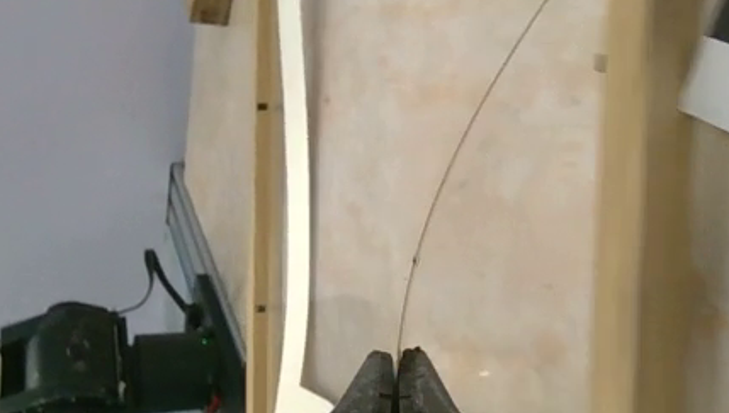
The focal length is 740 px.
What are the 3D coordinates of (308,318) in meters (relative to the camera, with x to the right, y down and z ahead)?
(-0.030, 0.063, 0.407)

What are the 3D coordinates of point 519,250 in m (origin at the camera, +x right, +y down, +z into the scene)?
(0.048, 0.014, 0.222)

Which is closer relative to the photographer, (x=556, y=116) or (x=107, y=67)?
(x=556, y=116)

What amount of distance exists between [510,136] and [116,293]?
0.741 m

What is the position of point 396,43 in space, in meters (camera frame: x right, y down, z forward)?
(0.014, -0.066, 0.308)

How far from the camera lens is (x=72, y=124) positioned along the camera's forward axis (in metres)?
0.780

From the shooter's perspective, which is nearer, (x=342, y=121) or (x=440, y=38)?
(x=440, y=38)

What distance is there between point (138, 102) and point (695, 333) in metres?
0.717

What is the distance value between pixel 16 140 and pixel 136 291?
219 mm

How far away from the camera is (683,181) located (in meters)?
0.159

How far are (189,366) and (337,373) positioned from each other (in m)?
0.227

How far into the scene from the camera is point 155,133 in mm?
812

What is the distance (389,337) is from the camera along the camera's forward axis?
1.016 feet

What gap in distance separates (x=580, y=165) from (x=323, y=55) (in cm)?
21.7

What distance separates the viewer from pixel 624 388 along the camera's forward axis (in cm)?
16.0

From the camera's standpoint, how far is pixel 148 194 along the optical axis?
840mm

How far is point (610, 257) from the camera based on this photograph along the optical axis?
166 mm

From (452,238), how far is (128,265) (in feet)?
2.244

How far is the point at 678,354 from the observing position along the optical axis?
15.9 cm

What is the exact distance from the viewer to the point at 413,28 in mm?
292

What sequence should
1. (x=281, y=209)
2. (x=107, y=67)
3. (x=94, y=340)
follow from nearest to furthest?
1. (x=281, y=209)
2. (x=94, y=340)
3. (x=107, y=67)

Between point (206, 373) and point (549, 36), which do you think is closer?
point (549, 36)

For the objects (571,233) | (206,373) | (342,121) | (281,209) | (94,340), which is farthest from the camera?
(206,373)
